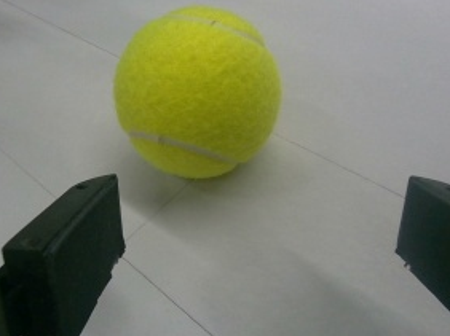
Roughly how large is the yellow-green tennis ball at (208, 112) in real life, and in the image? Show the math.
True size ≈ 5.8 cm
Endpoints: (158, 19), (236, 164)
Apparent size = √((236 − 158)² + (164 − 19)²) = 165 px
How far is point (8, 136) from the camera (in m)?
0.18
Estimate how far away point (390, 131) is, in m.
0.17
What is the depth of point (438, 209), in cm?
7.8
